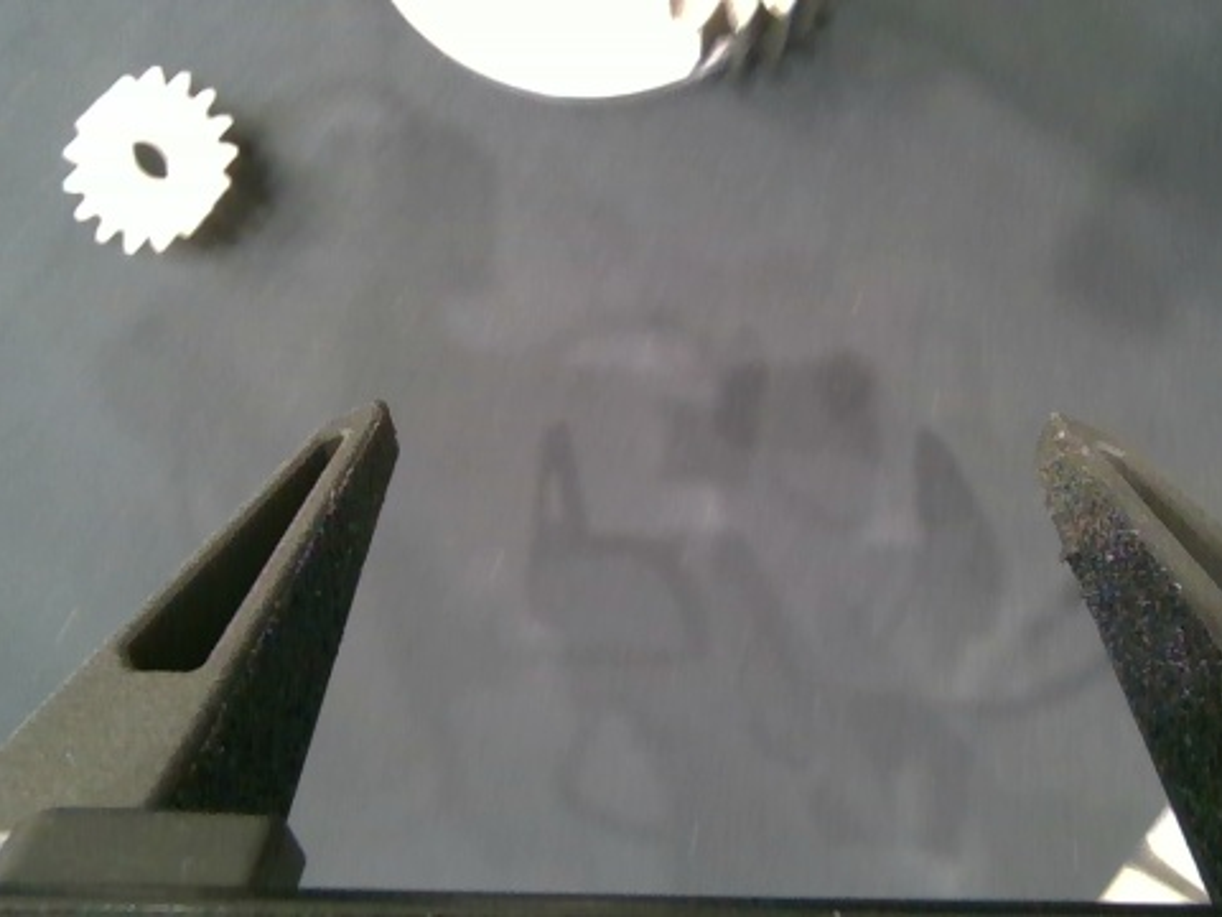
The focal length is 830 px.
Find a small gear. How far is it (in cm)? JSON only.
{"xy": [151, 154], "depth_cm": 22.0}
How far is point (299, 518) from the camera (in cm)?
9.5
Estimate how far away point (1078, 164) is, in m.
0.223
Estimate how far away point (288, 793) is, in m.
0.088
